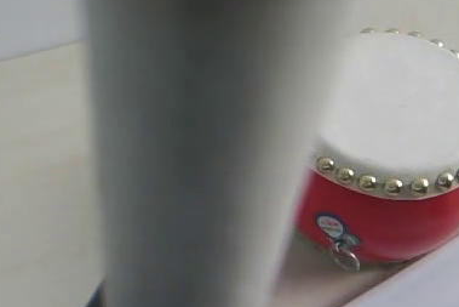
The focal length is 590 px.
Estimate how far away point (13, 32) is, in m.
0.56
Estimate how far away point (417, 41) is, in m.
0.39
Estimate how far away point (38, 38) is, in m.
0.57
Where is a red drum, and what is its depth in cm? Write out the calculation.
Pixel: (406, 146)
Edges: (370, 261), (443, 45)
Size in pixels = √((443 − 370)² + (261 − 45)²) = 228 px
Physical size ≈ 14.5 cm
Distance = focal length × physical size / size in pixels = 590 × 14.5 / 228 = 37.5 cm
